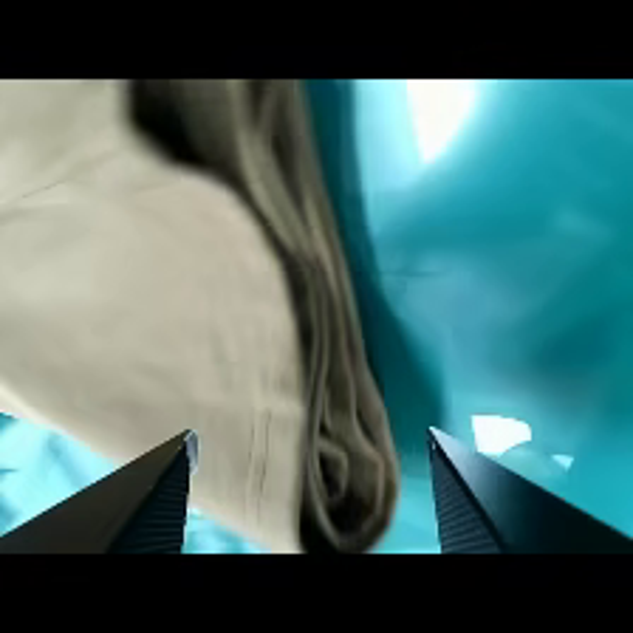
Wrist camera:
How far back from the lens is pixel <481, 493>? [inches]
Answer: It's roughly 5.3 inches from the lens.
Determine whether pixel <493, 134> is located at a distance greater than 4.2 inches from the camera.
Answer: Yes
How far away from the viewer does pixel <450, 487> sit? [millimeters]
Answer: 155 millimeters.
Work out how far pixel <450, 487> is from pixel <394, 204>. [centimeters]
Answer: Roughly 7.6 centimeters in a straight line.
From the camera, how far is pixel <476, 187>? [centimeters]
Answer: Roughly 16.2 centimeters.
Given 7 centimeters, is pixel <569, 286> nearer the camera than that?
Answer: No
